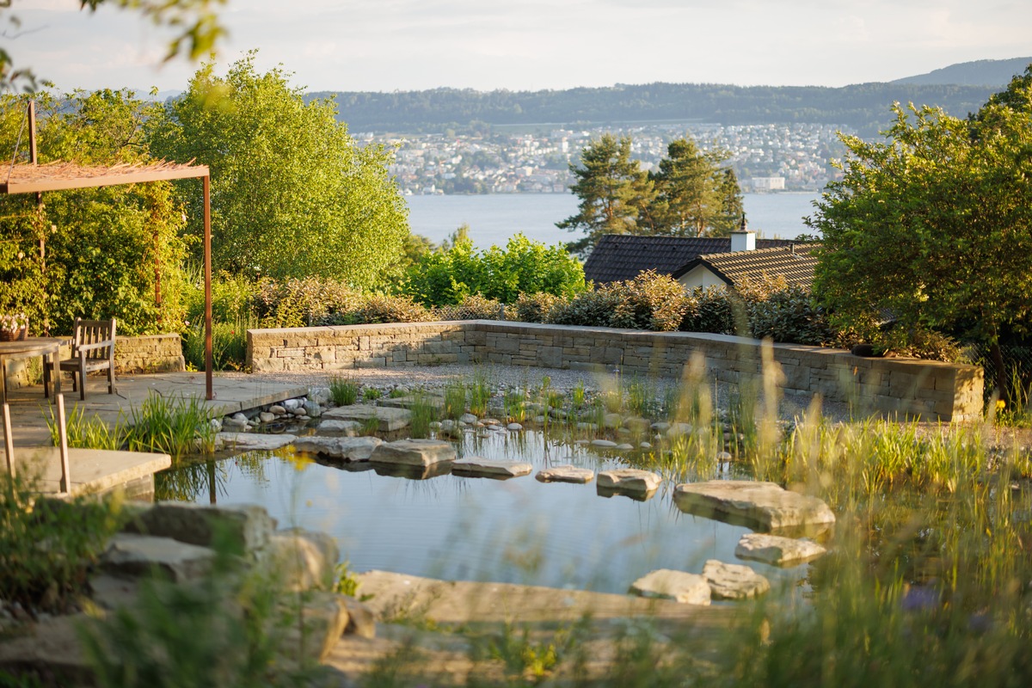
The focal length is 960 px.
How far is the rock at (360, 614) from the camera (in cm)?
344.9
